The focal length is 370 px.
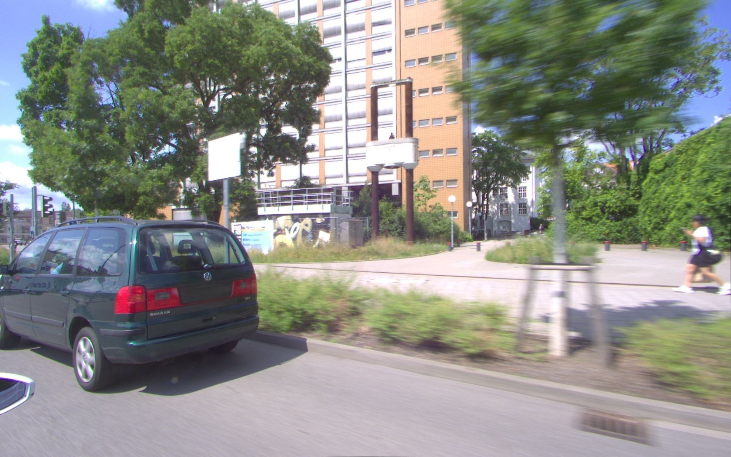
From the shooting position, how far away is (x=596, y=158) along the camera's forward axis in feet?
125

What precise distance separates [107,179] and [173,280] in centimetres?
903

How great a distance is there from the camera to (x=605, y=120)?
3766 mm

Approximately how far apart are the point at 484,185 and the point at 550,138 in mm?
63697

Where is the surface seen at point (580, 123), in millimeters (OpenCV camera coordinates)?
(2161, -1085, 3769)

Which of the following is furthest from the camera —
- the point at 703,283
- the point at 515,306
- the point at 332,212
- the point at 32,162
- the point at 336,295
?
the point at 32,162

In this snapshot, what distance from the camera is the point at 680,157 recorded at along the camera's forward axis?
2096 cm

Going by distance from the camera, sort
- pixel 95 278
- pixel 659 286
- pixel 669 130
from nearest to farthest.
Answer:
pixel 669 130 → pixel 95 278 → pixel 659 286

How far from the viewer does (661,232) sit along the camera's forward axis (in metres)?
21.9

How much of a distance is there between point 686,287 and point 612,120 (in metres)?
6.41

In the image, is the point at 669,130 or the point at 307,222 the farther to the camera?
the point at 307,222

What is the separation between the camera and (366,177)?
48399 millimetres

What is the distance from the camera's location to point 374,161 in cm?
2484

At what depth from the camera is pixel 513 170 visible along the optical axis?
219ft

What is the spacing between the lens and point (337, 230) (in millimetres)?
19958

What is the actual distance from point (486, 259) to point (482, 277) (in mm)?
5548

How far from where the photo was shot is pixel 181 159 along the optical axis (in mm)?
24605

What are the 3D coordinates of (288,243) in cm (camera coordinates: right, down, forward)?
(-430, 40, 2067)

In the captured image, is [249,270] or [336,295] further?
[336,295]

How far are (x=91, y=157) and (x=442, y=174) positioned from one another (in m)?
38.1

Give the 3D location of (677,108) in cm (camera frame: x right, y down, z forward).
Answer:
(287, -112, 344)

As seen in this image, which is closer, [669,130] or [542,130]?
[669,130]

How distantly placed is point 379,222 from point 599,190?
20.8 metres
